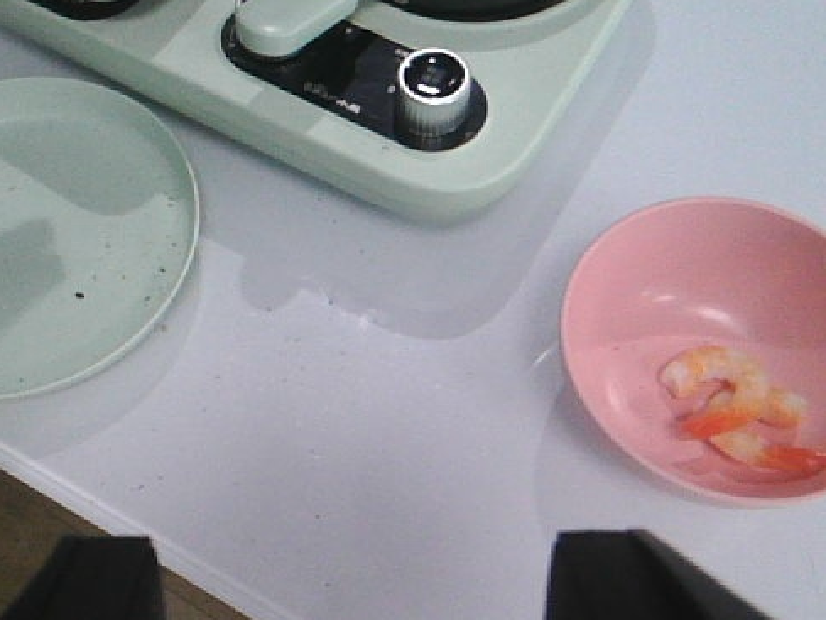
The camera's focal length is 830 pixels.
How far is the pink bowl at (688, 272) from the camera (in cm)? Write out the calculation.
Real span ~ 12.6 cm
Opposite edges: (721, 198), (721, 497)
Span in the image = 497 - 198 = 299 px
Depth = focal length * real span / span in the image = 830 * 12.6 / 299 = 35.0 cm
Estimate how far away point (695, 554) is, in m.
0.355
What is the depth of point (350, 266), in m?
0.416
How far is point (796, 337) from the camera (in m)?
0.369
